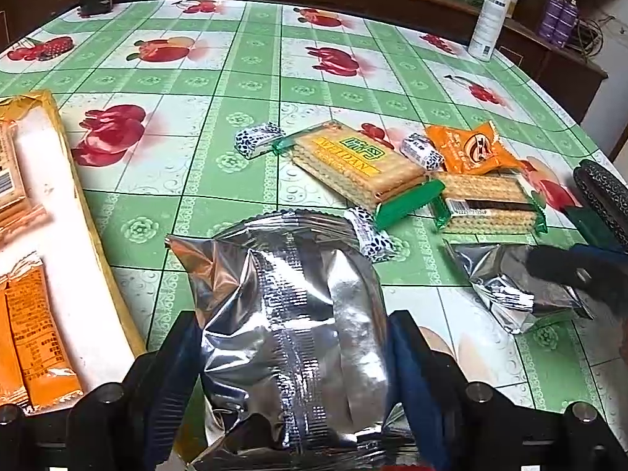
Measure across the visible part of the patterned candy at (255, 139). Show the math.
True span ≈ 3.5 cm
Edges: (236, 148), (280, 129)
Span in the image = √((280 − 236)² + (148 − 129)²) = 48 px
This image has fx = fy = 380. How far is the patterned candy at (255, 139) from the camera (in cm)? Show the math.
Distance = focal length × true span ÷ span in the image = 380 × 3.5 ÷ 48 = 27.7 cm
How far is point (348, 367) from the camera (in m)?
0.098
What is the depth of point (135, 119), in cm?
28.8
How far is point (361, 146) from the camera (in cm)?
25.2
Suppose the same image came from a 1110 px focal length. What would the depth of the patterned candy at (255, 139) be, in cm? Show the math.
Distance = focal length × true span ÷ span in the image = 1110 × 3.5 ÷ 48 = 80.9 cm
